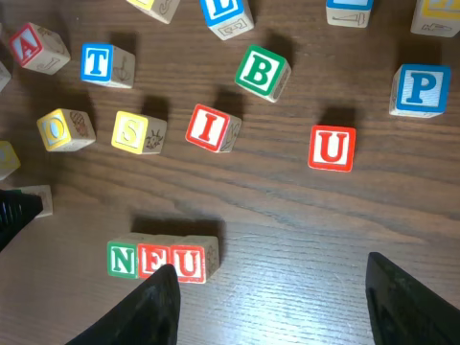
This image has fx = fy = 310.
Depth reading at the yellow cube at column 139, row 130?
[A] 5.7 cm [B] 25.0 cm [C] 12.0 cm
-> [B] 25.0 cm
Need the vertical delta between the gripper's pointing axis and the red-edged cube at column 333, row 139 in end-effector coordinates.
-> 0.2 cm up.
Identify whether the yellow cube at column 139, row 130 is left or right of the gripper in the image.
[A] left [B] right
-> [A] left
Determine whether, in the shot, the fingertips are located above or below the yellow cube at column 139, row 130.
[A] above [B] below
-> [B] below
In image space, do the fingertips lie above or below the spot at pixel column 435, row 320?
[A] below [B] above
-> [B] above
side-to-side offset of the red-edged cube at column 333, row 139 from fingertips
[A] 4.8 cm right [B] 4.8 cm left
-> [A] 4.8 cm right
